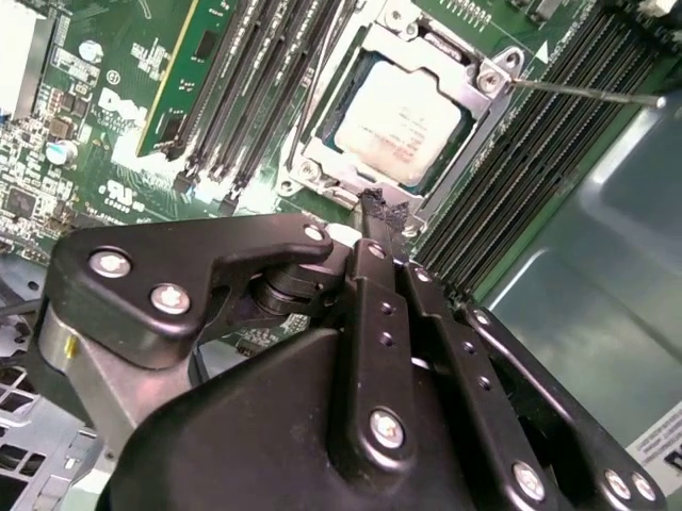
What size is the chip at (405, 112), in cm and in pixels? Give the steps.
Actual span ≈ 4.4 cm
Edge pixels: (372, 168), (428, 74)
Span in the image = √((428 − 372)² + (168 − 74)²) = 109 px
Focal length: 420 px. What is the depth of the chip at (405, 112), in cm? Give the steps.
Distance = focal length × actual span / span in the image = 420 × 4.4 / 109 = 17.0 cm
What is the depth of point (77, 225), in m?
0.20
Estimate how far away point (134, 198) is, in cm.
19.3
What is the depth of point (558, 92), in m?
0.18
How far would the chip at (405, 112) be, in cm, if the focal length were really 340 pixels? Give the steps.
Distance = focal length × actual span / span in the image = 340 × 4.4 / 109 = 13.7 cm
